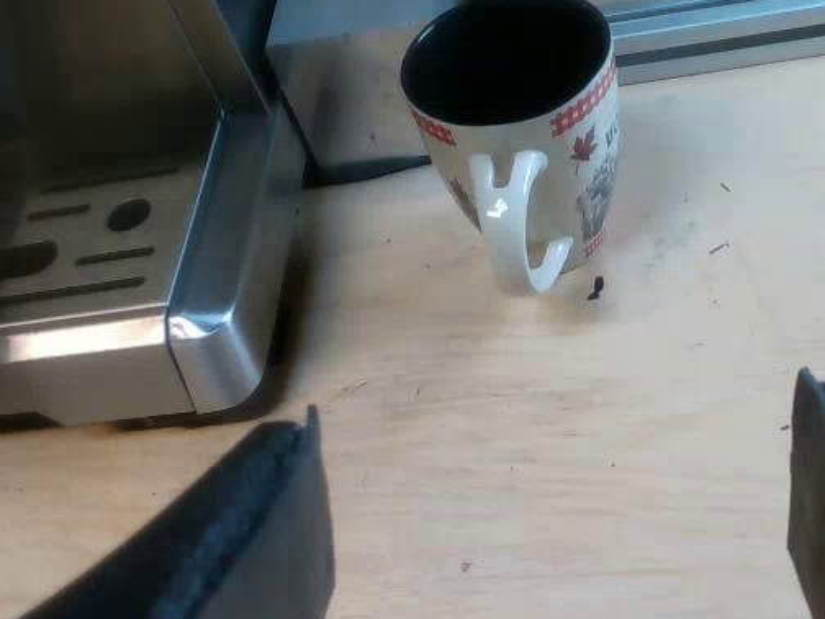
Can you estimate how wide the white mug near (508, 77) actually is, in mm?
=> Roughly 73 millimetres
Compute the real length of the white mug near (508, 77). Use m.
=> Roughly 0.113 metres
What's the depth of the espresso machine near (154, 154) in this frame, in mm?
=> Roughly 447 millimetres
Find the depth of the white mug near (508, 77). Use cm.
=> Roughly 41.9 centimetres
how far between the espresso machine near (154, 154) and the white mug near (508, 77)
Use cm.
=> Roughly 16.3 centimetres
